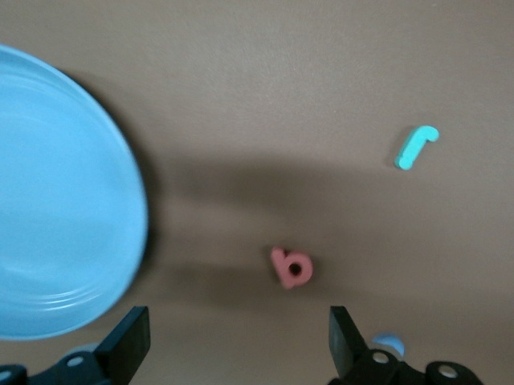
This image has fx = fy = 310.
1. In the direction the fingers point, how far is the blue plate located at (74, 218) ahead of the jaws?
About 6.2 cm
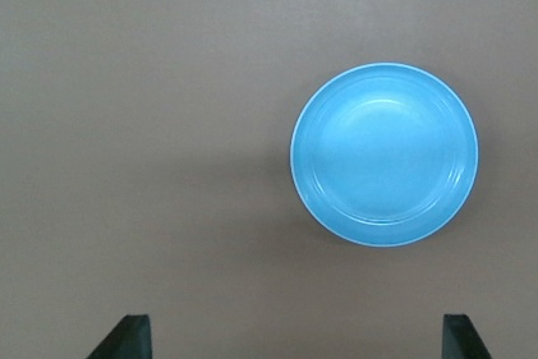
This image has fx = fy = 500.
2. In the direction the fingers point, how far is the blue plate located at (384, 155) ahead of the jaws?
About 38.1 cm
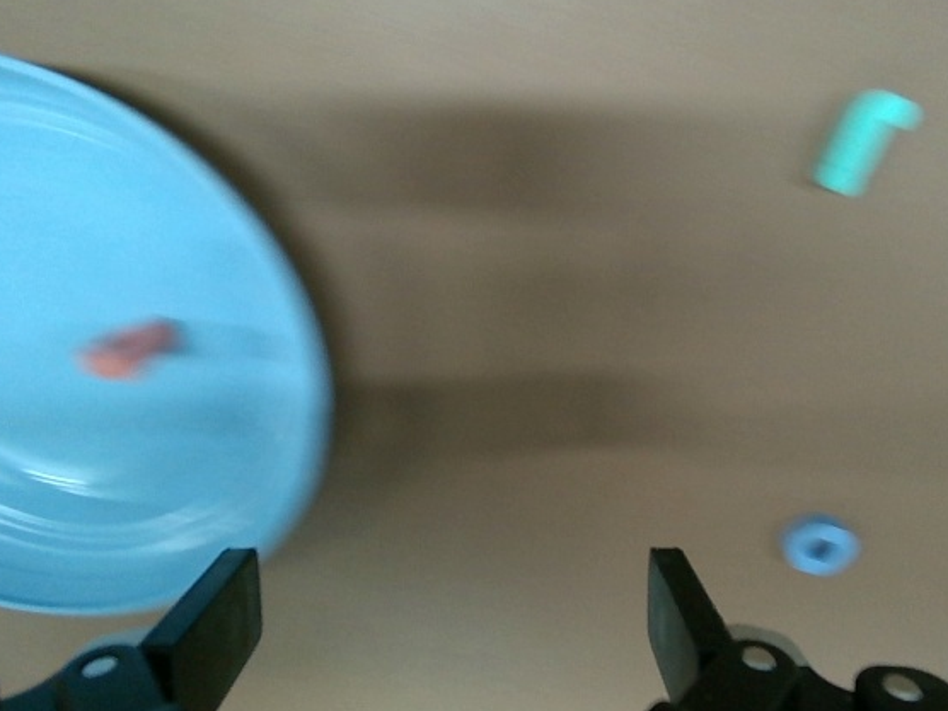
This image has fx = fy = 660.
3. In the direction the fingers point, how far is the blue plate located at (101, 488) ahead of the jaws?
About 8.5 cm
